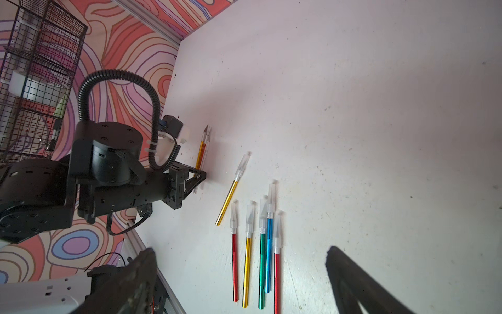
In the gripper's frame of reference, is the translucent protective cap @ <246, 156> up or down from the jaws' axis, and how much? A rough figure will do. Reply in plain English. It's 6 cm down.
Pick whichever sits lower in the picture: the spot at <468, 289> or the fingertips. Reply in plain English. The spot at <468, 289> is lower in the picture.
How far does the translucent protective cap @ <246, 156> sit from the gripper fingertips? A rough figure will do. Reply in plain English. It's 25 cm.
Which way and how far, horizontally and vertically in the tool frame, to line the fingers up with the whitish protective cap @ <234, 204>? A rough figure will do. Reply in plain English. It's 2 cm left and 14 cm down.
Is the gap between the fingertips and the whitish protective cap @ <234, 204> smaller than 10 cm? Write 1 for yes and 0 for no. 0
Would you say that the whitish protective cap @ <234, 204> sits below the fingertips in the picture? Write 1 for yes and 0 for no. 0.
